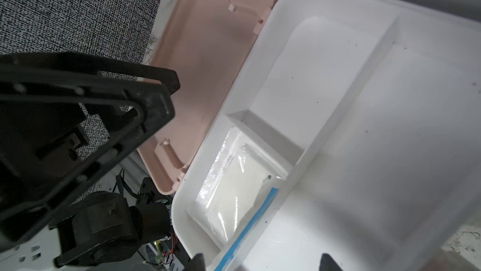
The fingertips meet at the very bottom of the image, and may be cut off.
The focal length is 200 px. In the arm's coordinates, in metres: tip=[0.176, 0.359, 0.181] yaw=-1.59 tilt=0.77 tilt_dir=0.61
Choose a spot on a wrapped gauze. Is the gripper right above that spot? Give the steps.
Wrapped gauze: pixel (238, 192)
Going straight down, the gripper lands at: (304, 238)
Offset right in the picture ~ -0.059 m
Offset up in the picture ~ 0.031 m
Picture right, in the arm's axes = (cos(yaw), sin(yaw)) = (cos(-1.59), sin(-1.59)) = (-0.019, -1.000)
Picture up, in the arm's axes = (-sin(yaw), cos(yaw)) = (1.000, -0.019)
Move = offset right * picture right + offset up * picture up = -0.059 * (-0.019, -1.000) + 0.031 * (1.000, -0.019) = (0.032, 0.058) m
Target = tip + move = (0.176, 0.359) + (0.032, 0.058) = (0.208, 0.417) m
Length of the move = sqrt(0.032**2 + 0.058**2) = 0.066 m
Lined up (within 0.02 m)? 0.066 >= 0.02, so no
